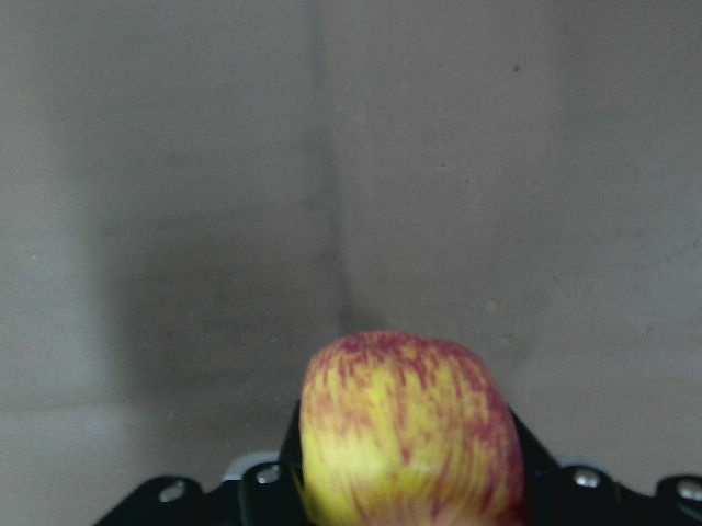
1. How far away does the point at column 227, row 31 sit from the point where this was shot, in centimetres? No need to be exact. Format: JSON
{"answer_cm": 15}
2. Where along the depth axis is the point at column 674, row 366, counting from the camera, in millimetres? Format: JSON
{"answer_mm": 168}
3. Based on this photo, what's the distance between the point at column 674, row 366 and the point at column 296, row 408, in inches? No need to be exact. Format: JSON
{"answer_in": 5}
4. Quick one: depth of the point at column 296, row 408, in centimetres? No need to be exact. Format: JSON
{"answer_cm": 17}
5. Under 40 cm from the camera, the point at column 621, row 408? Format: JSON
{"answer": true}
